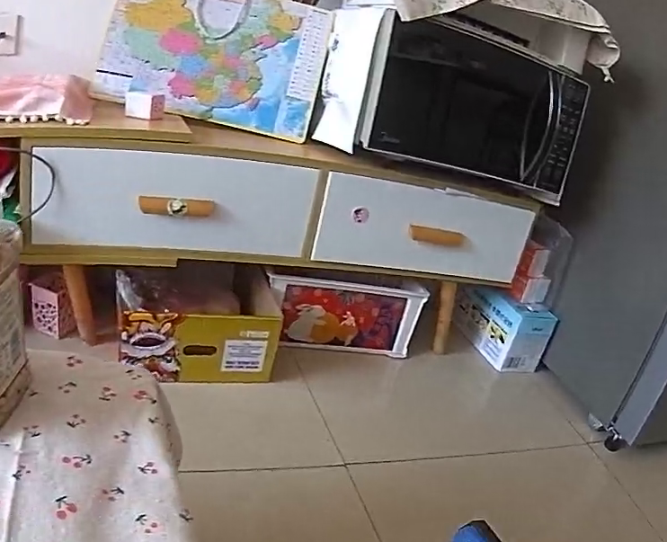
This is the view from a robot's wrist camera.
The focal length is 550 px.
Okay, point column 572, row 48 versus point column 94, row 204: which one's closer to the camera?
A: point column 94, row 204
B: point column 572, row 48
A: point column 94, row 204
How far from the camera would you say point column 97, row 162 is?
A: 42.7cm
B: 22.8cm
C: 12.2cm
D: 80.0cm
D: 80.0cm
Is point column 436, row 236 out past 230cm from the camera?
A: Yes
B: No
B: No
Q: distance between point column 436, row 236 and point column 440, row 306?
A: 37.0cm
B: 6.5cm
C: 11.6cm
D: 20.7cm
D: 20.7cm
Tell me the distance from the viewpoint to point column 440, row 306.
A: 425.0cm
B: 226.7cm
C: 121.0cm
C: 121.0cm
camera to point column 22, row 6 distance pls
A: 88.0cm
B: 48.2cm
A: 88.0cm
